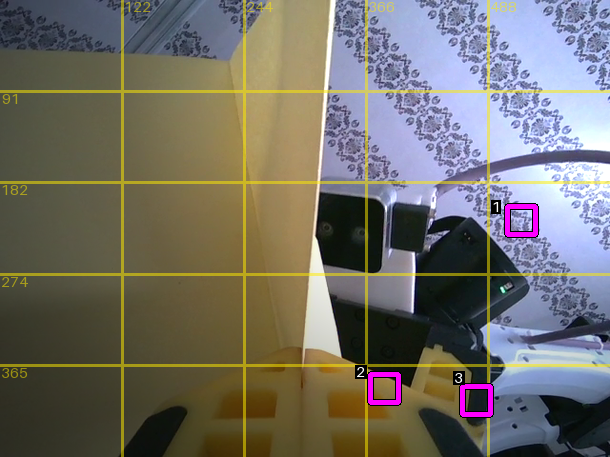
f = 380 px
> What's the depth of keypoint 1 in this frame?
Around 57.4 cm
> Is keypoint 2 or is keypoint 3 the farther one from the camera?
Keypoint 3
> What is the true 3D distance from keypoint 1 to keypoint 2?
Around 60.3 cm
